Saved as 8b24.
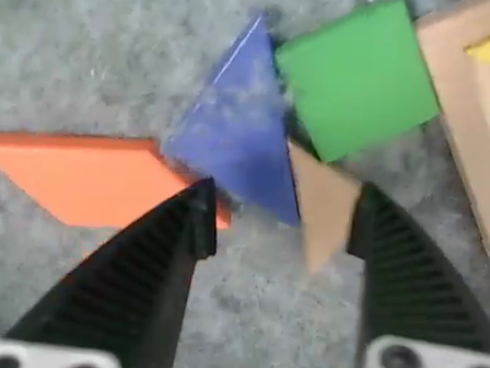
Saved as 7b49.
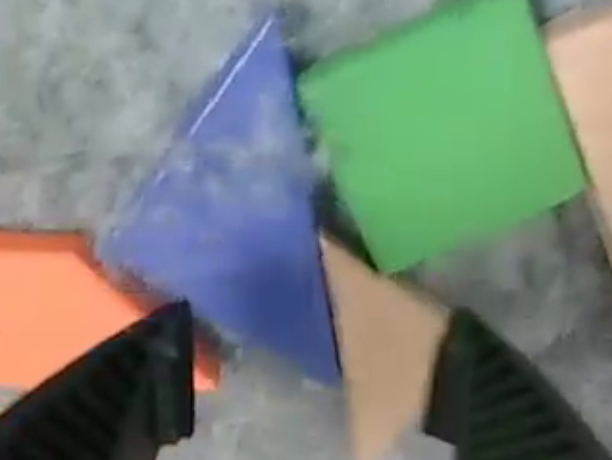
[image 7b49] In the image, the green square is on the right.
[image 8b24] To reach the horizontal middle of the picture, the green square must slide left.
